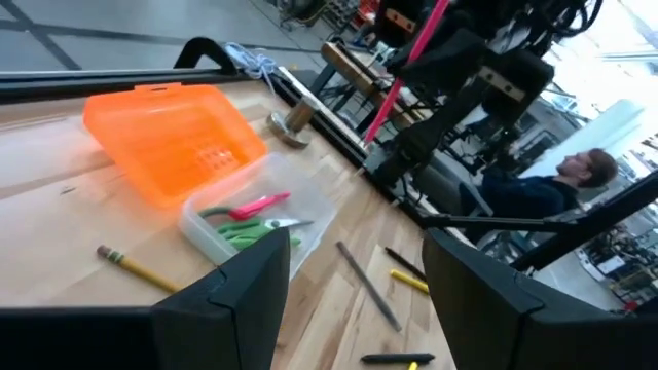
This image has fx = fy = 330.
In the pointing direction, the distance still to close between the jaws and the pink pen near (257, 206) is 0.289m.
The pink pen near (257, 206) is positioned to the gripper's left.
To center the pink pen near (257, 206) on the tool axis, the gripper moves 0.104m left and 0.108m down.
